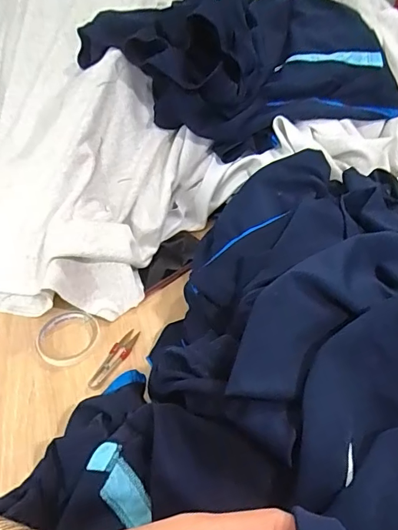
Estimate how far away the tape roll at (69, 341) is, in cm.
65.0
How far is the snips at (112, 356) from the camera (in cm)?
63.5
